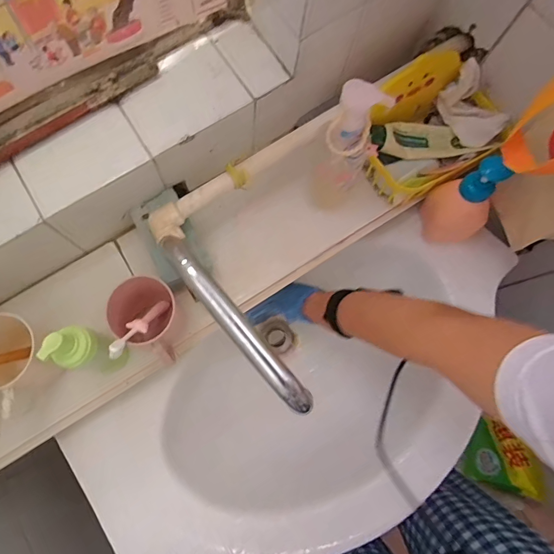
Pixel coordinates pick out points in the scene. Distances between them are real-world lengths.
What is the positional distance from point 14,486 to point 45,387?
1.026 ft

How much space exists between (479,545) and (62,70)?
32.04 inches

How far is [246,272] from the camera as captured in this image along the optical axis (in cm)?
57.1

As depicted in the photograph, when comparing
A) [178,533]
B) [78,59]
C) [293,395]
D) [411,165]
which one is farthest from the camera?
[411,165]

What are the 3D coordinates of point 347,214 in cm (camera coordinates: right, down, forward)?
(9.8, -9.3, 57.9)

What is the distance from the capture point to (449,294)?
617 mm

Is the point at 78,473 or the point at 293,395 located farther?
the point at 78,473

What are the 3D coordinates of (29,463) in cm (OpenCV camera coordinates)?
(-48.8, 36.7, 69.7)

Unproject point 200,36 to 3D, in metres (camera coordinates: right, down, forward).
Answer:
(-0.104, -0.319, 0.493)

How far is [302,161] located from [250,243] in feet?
0.456

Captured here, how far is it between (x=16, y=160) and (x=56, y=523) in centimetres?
67.9

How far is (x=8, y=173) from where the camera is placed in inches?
16.94

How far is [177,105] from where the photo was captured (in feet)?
1.562

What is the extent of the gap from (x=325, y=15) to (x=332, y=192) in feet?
0.723

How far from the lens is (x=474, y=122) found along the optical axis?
22.18 inches

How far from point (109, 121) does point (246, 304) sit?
311mm

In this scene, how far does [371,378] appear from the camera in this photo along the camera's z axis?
2.302 feet

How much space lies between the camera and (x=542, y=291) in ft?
2.227

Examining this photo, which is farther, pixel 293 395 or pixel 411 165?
pixel 411 165

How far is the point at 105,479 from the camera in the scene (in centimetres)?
50.6

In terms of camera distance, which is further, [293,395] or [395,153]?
[395,153]

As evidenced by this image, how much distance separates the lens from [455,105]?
1.868 ft

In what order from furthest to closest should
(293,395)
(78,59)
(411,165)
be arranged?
1. (411,165)
2. (78,59)
3. (293,395)
